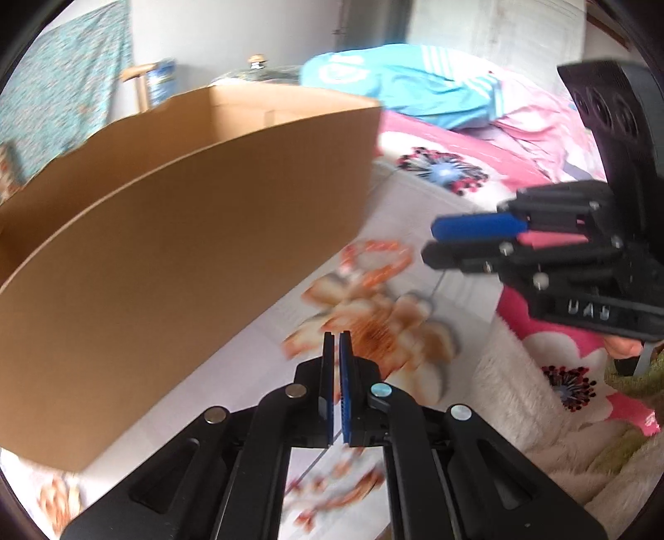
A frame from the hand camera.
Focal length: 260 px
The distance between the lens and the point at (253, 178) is eighty-eight millimetres.
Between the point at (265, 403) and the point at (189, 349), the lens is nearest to the point at (265, 403).
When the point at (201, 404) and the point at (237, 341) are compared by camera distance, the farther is the point at (237, 341).
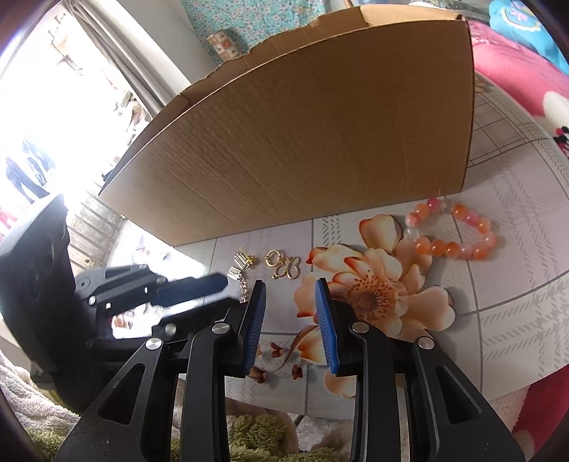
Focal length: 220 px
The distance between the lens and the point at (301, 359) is one hundred fifteen millimetres.
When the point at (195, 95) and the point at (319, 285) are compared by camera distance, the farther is the point at (195, 95).
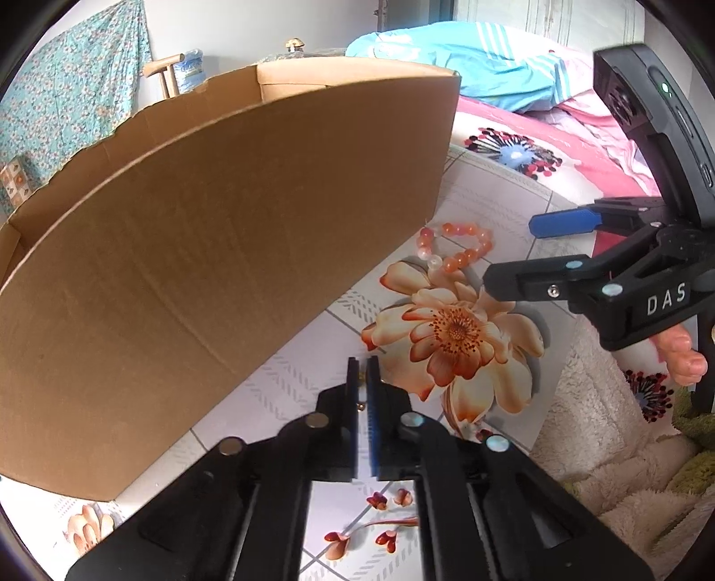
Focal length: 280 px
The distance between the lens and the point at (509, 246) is one hundred eighty-one millimetres.
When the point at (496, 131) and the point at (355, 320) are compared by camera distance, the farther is the point at (496, 131).
